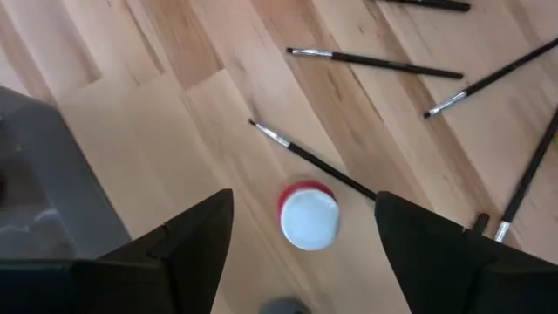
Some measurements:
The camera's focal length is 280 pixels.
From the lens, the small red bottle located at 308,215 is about 5 inches away.
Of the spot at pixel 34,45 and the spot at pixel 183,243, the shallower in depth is the spot at pixel 183,243.
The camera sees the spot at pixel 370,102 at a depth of 9 inches.
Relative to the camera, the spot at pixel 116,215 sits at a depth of 9 inches.
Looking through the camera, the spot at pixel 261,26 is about 9 inches away.
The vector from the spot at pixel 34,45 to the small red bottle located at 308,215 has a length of 11 inches.
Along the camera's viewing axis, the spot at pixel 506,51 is 9 inches out.
